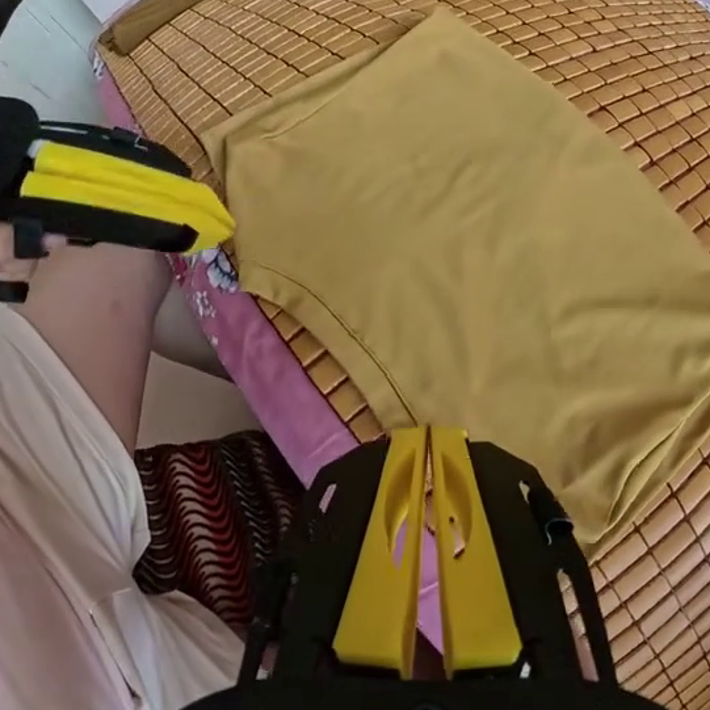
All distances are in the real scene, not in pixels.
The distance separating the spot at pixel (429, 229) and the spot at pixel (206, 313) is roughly twenty centimetres.
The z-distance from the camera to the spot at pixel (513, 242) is twenty-four centimetres.
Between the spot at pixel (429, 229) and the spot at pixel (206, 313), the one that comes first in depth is the spot at pixel (429, 229).
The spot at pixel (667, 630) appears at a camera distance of sixteen centimetres.
